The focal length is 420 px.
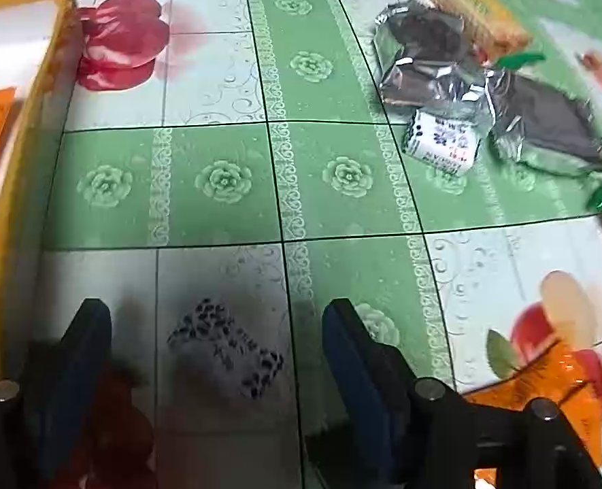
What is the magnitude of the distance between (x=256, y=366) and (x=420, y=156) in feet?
0.387

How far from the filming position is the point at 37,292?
0.428ft

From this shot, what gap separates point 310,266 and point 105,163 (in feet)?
0.310

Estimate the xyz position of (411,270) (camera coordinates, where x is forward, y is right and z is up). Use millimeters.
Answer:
(165, 45, -11)

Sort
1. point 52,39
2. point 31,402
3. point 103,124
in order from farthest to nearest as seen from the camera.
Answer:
point 103,124 > point 52,39 > point 31,402

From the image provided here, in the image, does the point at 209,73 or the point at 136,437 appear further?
the point at 209,73

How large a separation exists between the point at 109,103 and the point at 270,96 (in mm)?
77

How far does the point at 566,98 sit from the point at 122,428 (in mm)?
271

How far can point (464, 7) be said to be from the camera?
9.36 inches

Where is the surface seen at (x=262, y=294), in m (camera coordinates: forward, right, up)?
(0.149, -0.014, -0.018)

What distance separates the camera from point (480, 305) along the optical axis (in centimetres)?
16.5

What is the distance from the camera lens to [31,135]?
0.371 feet

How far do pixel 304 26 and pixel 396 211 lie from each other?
0.408 feet

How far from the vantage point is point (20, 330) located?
105 mm

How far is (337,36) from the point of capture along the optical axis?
22.0 cm

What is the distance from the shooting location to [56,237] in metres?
0.141

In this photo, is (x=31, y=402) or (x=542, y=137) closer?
(x=31, y=402)

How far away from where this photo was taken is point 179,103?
179 mm

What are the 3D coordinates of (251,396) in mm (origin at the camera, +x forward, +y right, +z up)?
(133, -15, -51)

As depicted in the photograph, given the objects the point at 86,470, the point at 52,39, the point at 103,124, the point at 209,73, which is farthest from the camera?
the point at 209,73

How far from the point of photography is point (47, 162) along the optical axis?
5.39 inches

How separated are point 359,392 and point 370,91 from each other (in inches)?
6.28

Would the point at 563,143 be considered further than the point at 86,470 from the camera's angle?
Yes
